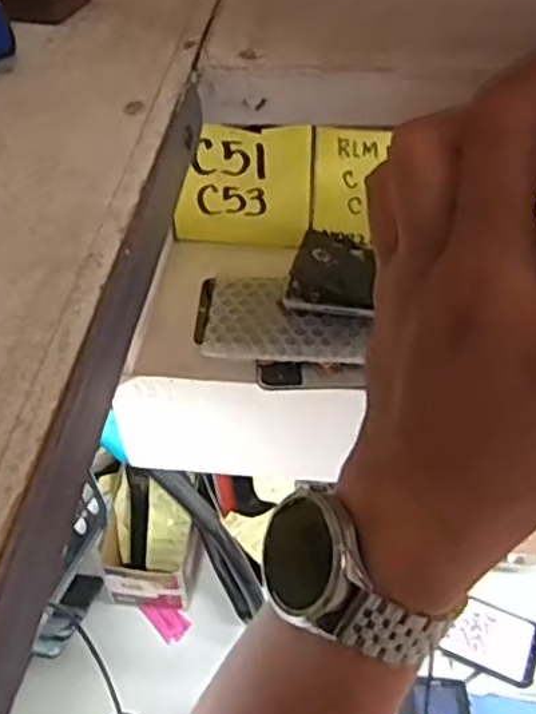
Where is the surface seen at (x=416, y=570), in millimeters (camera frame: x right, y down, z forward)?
(49, 70, 249)

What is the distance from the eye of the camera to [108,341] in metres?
0.157

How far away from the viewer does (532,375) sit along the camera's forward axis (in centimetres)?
21.2

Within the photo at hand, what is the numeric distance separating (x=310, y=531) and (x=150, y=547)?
26.77 inches

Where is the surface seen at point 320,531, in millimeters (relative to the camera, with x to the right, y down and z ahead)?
(18, 61, 262)

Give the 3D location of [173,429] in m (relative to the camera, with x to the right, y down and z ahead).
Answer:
(-0.061, 0.047, 0.481)

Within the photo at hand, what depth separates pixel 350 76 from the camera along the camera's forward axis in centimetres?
22.8

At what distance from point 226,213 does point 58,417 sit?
39.5 centimetres

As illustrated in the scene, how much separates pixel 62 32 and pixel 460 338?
0.542 ft

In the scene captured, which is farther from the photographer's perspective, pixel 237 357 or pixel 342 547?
pixel 237 357

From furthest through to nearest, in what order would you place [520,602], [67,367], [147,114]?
[520,602] → [147,114] → [67,367]

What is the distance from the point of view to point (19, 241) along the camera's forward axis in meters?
0.177

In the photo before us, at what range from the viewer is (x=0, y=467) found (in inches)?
5.01

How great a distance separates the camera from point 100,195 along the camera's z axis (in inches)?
7.30

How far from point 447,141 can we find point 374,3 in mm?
80

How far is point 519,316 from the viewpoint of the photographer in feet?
0.686

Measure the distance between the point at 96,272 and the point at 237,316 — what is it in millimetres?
299

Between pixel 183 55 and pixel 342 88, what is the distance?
1.98 inches

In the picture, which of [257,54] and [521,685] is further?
[521,685]

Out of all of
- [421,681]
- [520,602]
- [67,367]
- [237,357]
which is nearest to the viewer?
[67,367]

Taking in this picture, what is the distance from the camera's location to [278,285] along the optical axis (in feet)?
1.584

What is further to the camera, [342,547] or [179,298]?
[179,298]

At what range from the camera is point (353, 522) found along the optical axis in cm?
26.0
